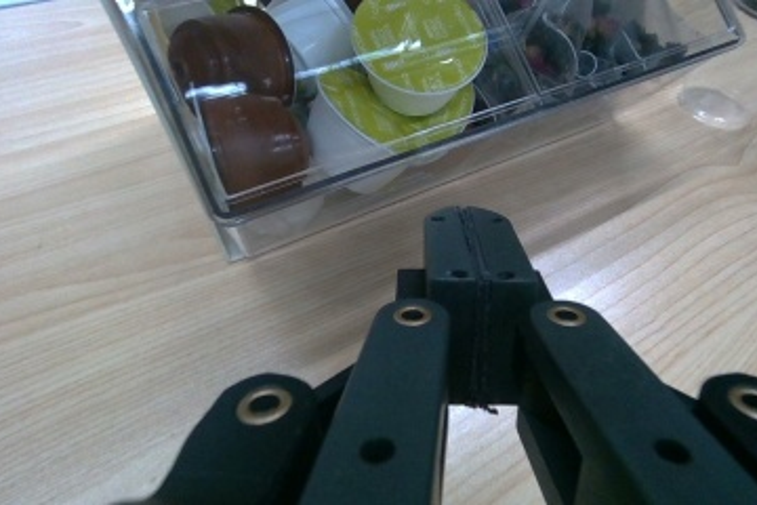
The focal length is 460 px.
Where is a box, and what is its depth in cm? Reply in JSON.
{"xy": [335, 104], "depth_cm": 16.6}
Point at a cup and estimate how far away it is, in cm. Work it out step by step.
Pixel: (421, 57)
Edge pixels: (360, 57), (484, 57)
Size in pixels = 484 − 360 = 124 px
Actual size ≈ 4.8 cm
Depth = focal length × actual size / size in pixels = 460 × 4.8 / 124 = 17.8 cm
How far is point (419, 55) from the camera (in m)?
0.175
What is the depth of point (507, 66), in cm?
21.6
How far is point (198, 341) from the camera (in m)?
0.198
